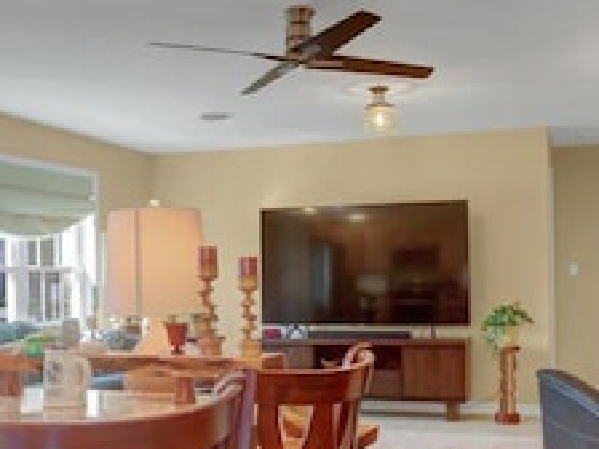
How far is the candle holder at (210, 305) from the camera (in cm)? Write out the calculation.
Opposite edges: (205, 276), (212, 344)
Actual span ≈ 17.9 cm
Apparent span = sqrt((212 - 205)^2 + (344 - 276)^2) = 68 px
Focal length ≈ 870 px
Depth = focal length * actual span / apparent span = 870 * 17.9 / 68 = 229.0 cm
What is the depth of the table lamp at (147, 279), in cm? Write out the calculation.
Opposite edges: (155, 204), (150, 353)
Actual span ≈ 39.2 cm
Apparent span = sqrt((155 - 150)^2 + (353 - 204)^2) = 149 px
Depth = focal length * actual span / apparent span = 870 * 39.2 / 149 = 228.9 cm
